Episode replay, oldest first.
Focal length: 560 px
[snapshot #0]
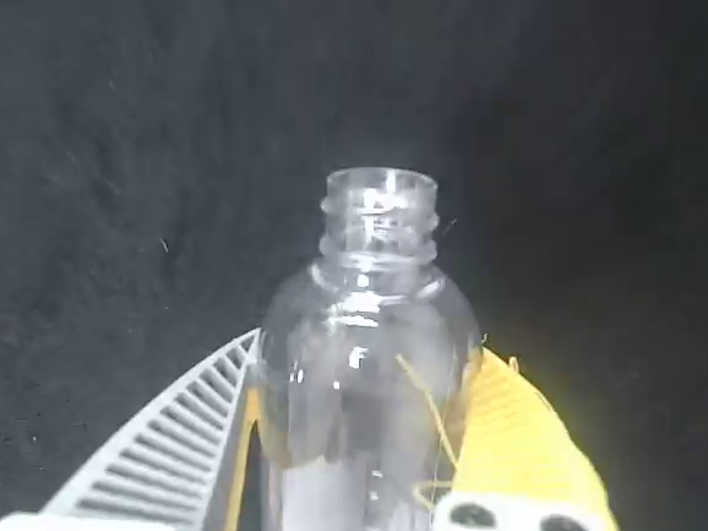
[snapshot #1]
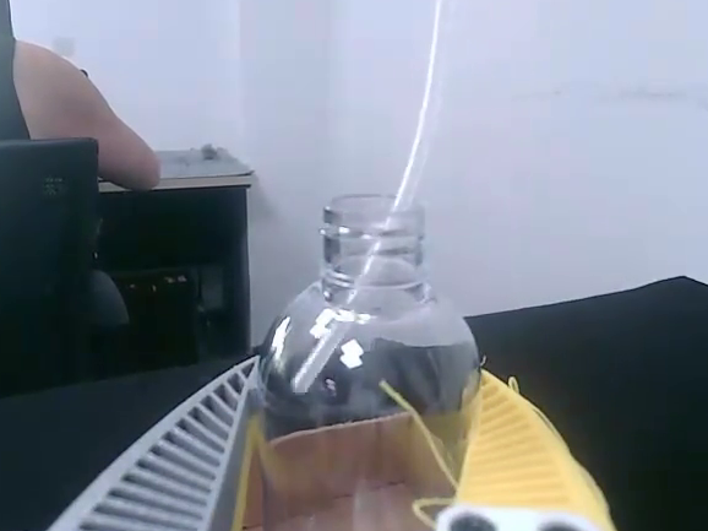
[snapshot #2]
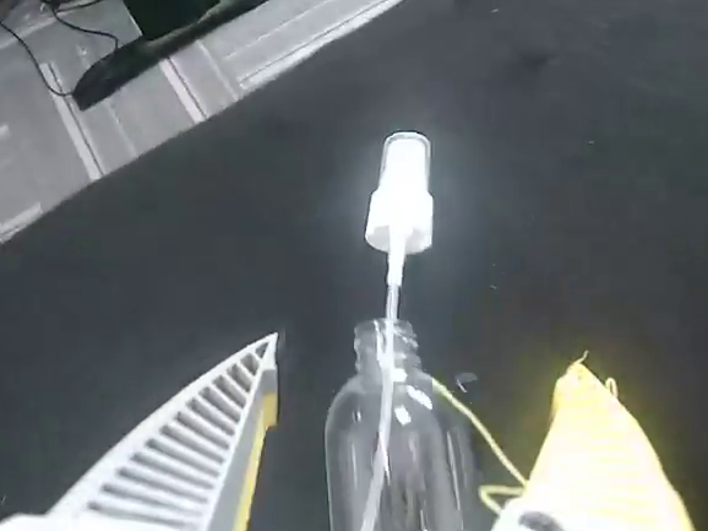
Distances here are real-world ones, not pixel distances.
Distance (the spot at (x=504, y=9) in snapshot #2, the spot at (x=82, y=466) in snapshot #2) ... 0.245 m
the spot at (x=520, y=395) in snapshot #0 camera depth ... 0.110 m
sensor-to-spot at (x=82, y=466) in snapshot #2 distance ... 0.195 m
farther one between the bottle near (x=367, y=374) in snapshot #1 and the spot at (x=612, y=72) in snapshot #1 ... the spot at (x=612, y=72) in snapshot #1
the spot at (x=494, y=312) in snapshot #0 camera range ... 0.162 m
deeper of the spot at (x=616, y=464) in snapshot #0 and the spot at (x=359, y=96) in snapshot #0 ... the spot at (x=616, y=464) in snapshot #0
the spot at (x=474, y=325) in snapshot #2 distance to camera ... 0.191 m
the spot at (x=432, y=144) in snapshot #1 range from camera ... 1.240 m
